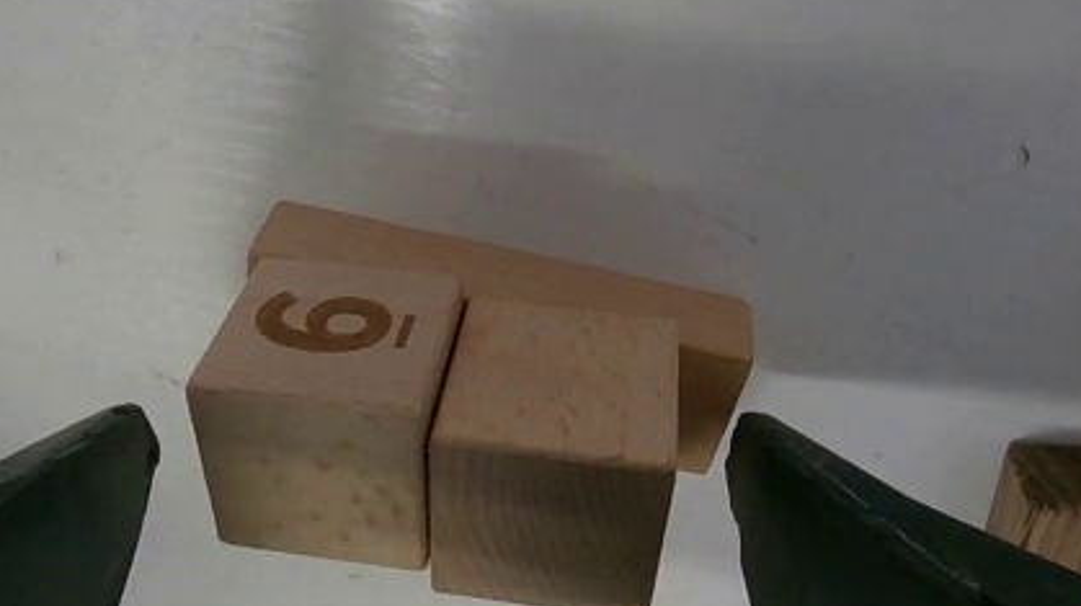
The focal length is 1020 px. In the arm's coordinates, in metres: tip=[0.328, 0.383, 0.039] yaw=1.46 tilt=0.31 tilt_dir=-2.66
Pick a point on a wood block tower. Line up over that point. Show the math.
Wood block tower: at (437, 434)
Spot straight below the gripper: (436, 435)
Offset right in the picture: about 0.005 m
Offset up in the picture: about 0.019 m
Picture right, in the arm's axes = (cos(yaw), sin(yaw)) = (cos(1.46), sin(1.46)) = (0.111, 0.994)
Picture up, in the arm's axes = (-sin(yaw), cos(yaw)) = (-0.994, 0.111)
Move = offset right * picture right + offset up * picture up = 0.005 * (0.111, 0.994) + 0.019 * (-0.994, 0.111) = (-0.018, 0.007) m
New position = tip + move = (0.328, 0.383) + (-0.018, 0.007) = (0.310, 0.390) m
Distance to move = sqrt((-0.018)^2 + 0.007^2) = 0.019 m
Lined up before moving (within 0.02 m)? 0.019 < 0.02, so yes
